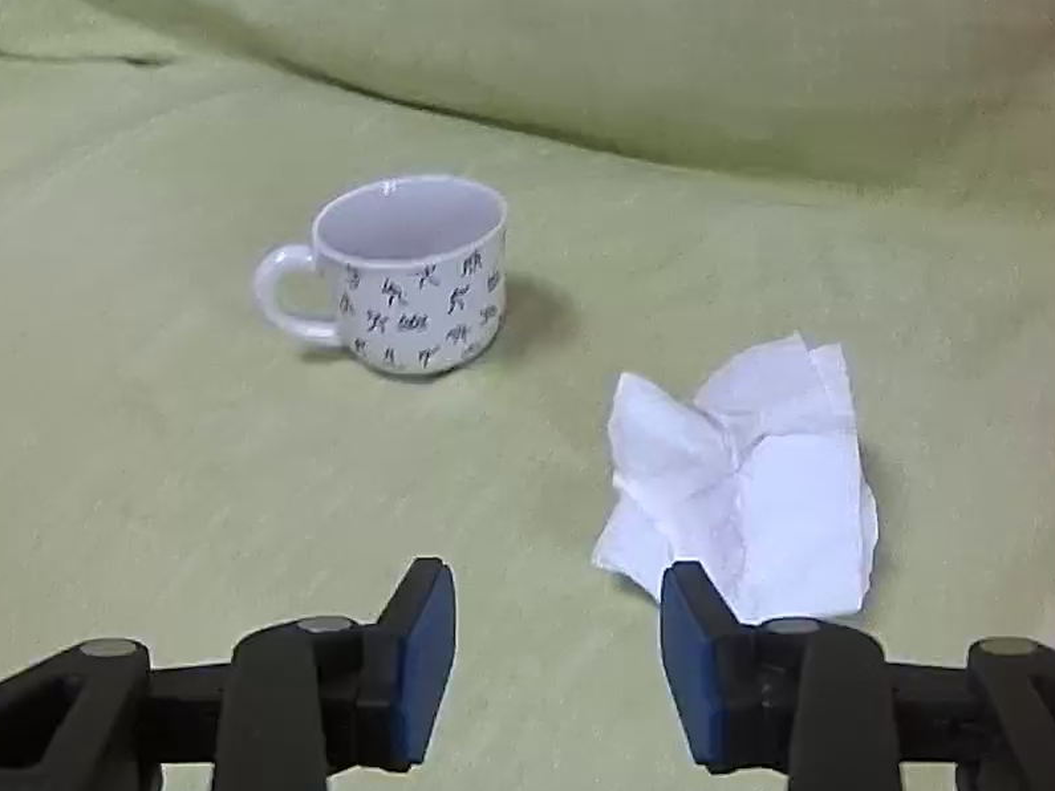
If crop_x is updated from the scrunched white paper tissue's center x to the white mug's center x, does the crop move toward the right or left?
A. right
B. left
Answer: B.
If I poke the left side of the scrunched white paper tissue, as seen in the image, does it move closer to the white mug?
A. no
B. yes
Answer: A.
